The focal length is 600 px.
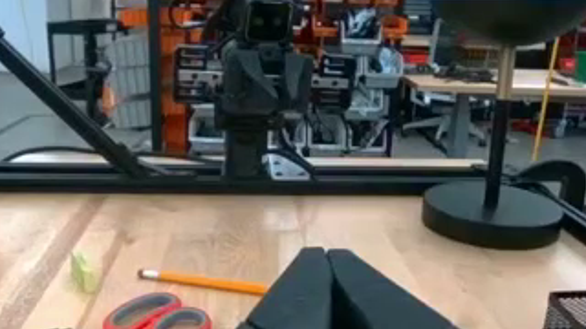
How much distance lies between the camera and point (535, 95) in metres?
2.307

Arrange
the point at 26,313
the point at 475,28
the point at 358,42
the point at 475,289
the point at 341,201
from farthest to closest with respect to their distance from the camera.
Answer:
1. the point at 358,42
2. the point at 341,201
3. the point at 475,28
4. the point at 475,289
5. the point at 26,313

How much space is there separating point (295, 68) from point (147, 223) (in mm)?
242

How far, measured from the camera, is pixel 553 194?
2.435ft

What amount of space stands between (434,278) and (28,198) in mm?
492

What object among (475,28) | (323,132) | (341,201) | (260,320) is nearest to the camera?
(260,320)

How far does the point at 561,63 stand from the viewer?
2642 millimetres

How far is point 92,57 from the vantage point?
416.9cm

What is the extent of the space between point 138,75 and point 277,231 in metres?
2.206

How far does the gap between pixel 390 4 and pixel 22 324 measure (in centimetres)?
202.3

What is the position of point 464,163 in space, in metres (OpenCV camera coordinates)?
(0.249, -0.001, 0.881)

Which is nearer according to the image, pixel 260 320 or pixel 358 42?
pixel 260 320

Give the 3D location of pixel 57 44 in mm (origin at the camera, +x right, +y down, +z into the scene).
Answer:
(-1800, -915, 4451)

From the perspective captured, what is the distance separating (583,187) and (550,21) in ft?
1.016

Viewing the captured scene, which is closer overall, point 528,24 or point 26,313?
point 26,313

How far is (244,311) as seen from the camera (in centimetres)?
48.0

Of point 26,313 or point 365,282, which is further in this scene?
point 26,313

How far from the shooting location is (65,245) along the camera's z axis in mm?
587

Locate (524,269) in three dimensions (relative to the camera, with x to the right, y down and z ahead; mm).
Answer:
(222, 102, 580)

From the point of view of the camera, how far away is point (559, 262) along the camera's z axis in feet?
1.958

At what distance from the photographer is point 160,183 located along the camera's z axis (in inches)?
29.48

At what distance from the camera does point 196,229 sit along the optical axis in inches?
25.33

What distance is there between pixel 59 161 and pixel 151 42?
1.789 metres
